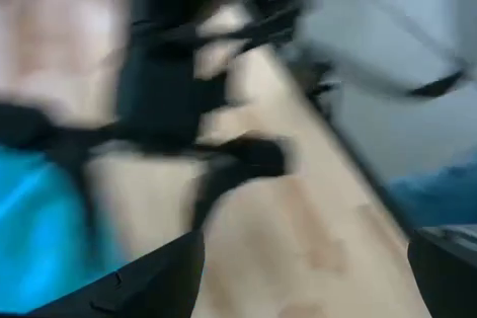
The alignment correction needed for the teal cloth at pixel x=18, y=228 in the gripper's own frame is 21.4 centimeters left and 6.3 centimeters down.
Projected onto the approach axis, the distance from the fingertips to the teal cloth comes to 12.9 centimeters.
